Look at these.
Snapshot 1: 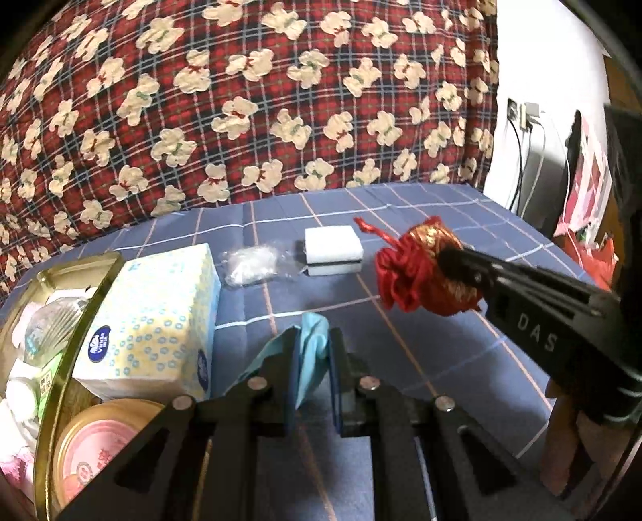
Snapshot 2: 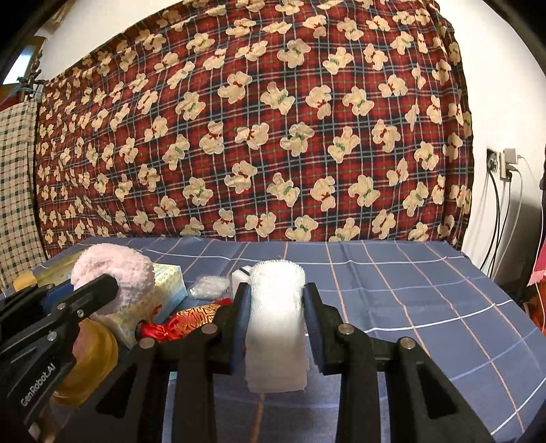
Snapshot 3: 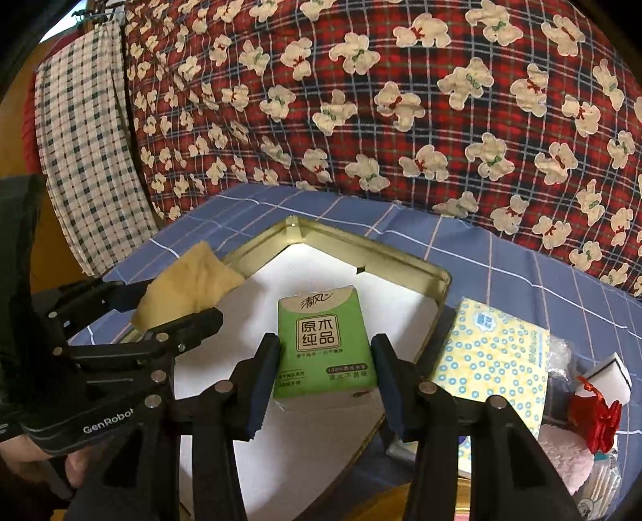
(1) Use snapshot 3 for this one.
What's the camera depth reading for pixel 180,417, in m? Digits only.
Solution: 0.062
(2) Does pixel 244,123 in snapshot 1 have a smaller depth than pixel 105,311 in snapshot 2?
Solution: No.
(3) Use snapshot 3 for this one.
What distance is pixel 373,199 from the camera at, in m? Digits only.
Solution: 0.410
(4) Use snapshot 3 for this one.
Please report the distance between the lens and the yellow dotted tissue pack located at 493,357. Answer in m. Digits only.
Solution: 0.129
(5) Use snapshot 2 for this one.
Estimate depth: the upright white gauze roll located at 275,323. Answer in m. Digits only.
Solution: 0.101
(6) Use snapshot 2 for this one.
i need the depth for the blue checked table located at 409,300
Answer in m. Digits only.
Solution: 0.253
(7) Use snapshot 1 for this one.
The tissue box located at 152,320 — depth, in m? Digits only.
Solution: 0.124
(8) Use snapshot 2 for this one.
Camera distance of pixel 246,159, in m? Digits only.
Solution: 0.431
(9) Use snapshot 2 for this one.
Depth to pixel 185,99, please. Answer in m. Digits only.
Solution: 0.373
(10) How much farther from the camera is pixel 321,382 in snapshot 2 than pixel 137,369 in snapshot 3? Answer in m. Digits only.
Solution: 0.070
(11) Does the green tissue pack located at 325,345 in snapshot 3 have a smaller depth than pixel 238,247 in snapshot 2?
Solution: Yes.
